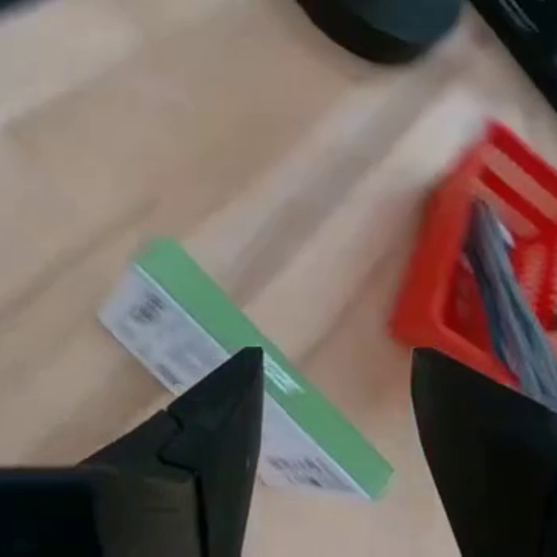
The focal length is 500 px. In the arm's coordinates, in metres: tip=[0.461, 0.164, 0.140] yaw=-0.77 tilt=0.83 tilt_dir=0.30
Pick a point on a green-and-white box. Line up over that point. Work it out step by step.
Green-and-white box: pixel (197, 338)
Where the gripper would land: (164, 416)
Error right in the image ≈ -0.010 m (as if seen from straight overhead; perspective puts the point's pixel right of the landing spot)
Error up in the image ≈ 0.020 m
Image right, in the arm's axes = (cos(yaw), sin(yaw)) = (cos(-0.77), sin(-0.77)) = (0.718, -0.696)
Image up, in the arm's axes = (-sin(yaw), cos(yaw)) = (0.696, 0.718)
Move = error right × image right + error up × image up = -0.010 × (0.718, -0.696) + 0.020 × (0.696, 0.718) = (0.007, 0.021) m
Target = tip + move = (0.461, 0.164) + (0.007, 0.021) = (0.468, 0.185) m
Length of the move = √(0.007² + 0.021²) = 0.022 m
Lined up before moving (within 0.02 m)? 0.022 ≥ 0.02, so no
